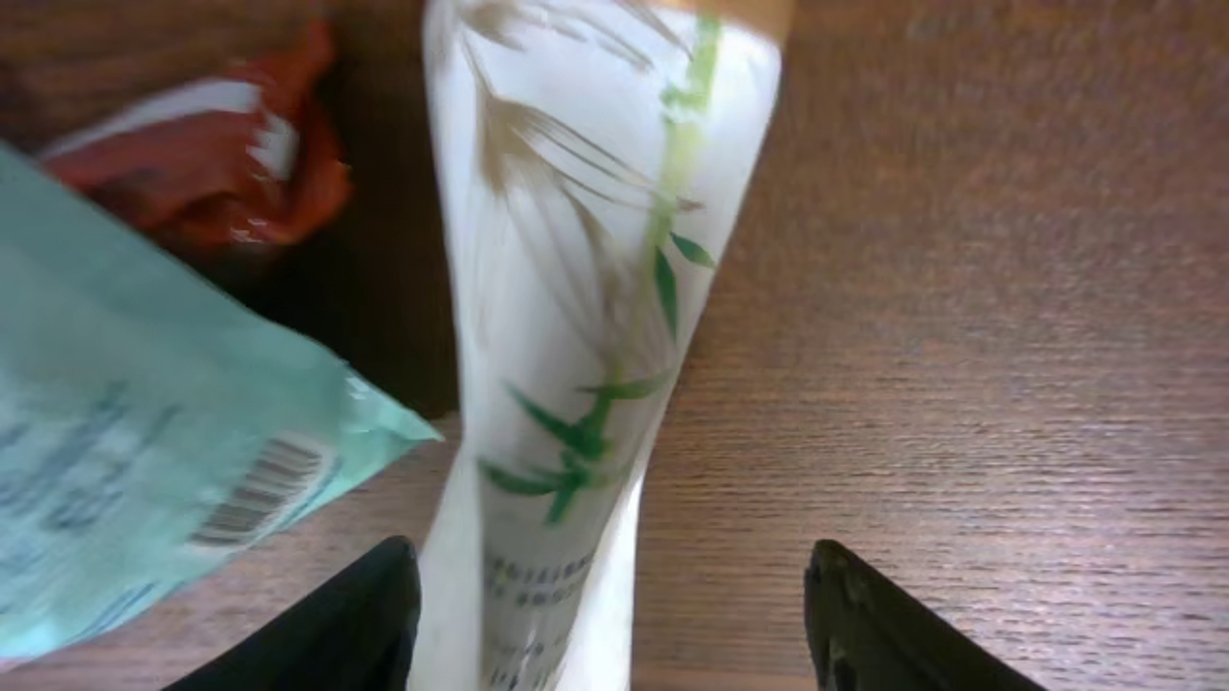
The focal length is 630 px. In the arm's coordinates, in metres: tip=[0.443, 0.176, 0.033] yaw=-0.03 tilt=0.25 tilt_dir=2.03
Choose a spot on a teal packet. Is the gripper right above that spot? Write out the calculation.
Teal packet: pixel (194, 425)
Going straight down, the gripper lands at: (607, 571)
Gap right in the image ≈ -0.066 m
Gap up in the image ≈ 0.021 m
Image right, in the arm's axes = (cos(yaw), sin(yaw)) = (cos(-0.03), sin(-0.03)) = (1.000, -0.030)
Image up, in the arm's axes = (-sin(yaw), cos(yaw)) = (0.030, 1.000)
Move = gap right * image right + gap up * image up = -0.066 * (1.000, -0.030) + 0.021 * (0.030, 1.000) = (-0.065, 0.023) m
Target = tip + move = (0.443, 0.176) + (-0.065, 0.023) = (0.378, 0.199) m
Length of the move = sqrt((-0.065)^2 + 0.023^2) = 0.069 m
Lined up (within 0.02 m)? 0.069 >= 0.02, so no
